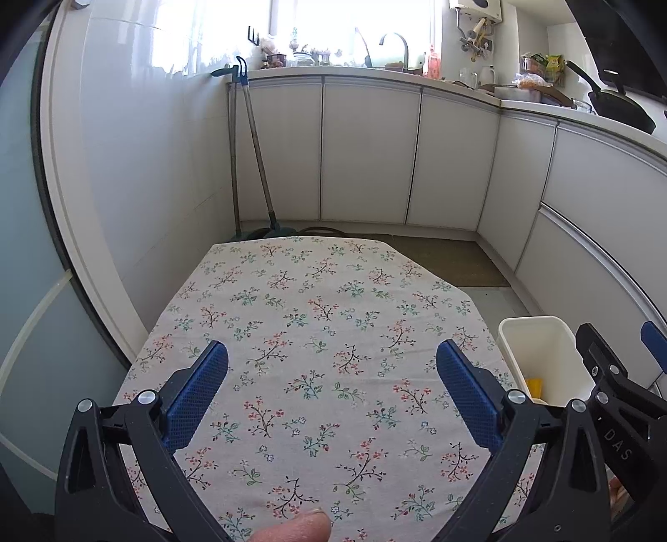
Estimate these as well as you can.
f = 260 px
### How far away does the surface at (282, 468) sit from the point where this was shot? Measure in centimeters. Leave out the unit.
22.8

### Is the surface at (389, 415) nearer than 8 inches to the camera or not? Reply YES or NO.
NO

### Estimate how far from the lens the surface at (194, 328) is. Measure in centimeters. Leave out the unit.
39.3

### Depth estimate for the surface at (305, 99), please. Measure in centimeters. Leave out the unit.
86.5

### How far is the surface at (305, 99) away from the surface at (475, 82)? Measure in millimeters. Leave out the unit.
1042

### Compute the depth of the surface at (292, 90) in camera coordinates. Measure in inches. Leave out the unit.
33.1

